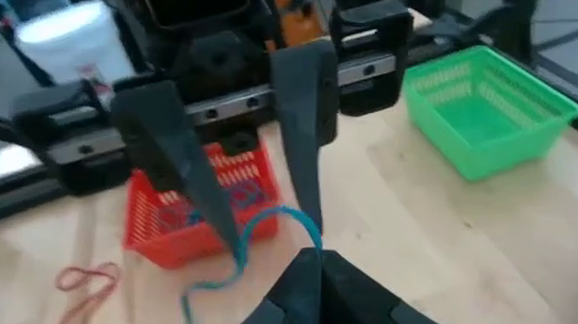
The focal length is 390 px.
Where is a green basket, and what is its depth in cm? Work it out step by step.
Position in the image: (488, 111)
Edge pixels: (439, 59), (537, 157)
Size in pixels = sqrt((537 - 439)**2 + (157 - 59)**2) = 139 px
Physical size ~ 15.3 cm
Depth = focal length * physical size / size in pixels = 390 * 15.3 / 139 = 42.9 cm
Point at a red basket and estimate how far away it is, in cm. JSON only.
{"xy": [170, 241], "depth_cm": 35.7}
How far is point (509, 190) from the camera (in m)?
0.38
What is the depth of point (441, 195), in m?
0.39
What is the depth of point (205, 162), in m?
0.16
